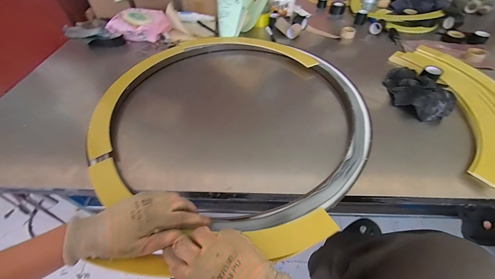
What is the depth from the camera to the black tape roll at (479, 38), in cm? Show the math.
Opposite edges: (467, 37), (489, 37)
Real span across the line of sight ≈ 7.1 cm
Span in pixels = 489 - 467 = 22 px
Focal length ≈ 210 px
Depth = focal length * real span / span in pixels = 210 * 7.1 / 22 = 67.8 cm
